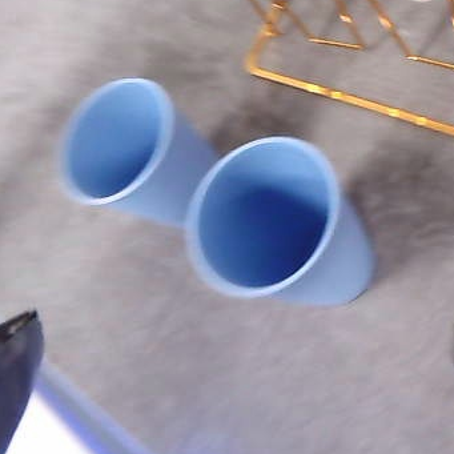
The approach depth from the fingertips to the pale blue cup at pixel (272, 228) is about 23.4cm.
Centering the tool tip on the pale blue cup at pixel (272, 228) calls for a sideways translation of 0.8cm right.
